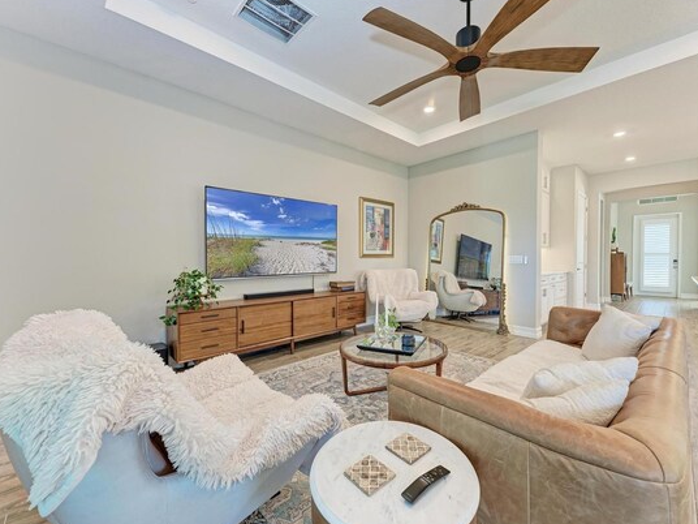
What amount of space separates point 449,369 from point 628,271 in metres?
8.78

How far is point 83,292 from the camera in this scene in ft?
8.98

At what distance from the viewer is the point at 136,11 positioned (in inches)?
90.2

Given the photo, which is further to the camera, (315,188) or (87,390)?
(315,188)

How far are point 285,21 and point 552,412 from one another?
3097 mm

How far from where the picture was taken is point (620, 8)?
217 cm

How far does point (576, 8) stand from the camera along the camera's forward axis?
2190 millimetres

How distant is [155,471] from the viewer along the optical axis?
1.01 metres

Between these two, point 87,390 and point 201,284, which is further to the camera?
point 201,284

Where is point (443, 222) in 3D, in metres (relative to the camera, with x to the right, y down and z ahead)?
(1.63, -0.69, 5.10)

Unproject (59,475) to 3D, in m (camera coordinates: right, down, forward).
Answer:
(-0.64, 0.47, 0.72)

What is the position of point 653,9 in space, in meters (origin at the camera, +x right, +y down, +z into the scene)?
(2.31, -1.91, 2.16)

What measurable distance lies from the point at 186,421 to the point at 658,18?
13.1 feet

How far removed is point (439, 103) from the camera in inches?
142

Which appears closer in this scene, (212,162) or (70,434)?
(70,434)

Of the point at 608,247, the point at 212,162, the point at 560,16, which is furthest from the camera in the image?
the point at 608,247

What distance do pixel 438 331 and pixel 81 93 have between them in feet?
15.3

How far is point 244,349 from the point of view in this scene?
312cm

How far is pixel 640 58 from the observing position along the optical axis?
2631 millimetres

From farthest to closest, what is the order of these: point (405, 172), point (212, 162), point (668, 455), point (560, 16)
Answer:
point (405, 172) > point (212, 162) > point (560, 16) > point (668, 455)

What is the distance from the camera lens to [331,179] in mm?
4437

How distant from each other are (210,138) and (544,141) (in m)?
4.58

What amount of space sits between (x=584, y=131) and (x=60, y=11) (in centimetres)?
554
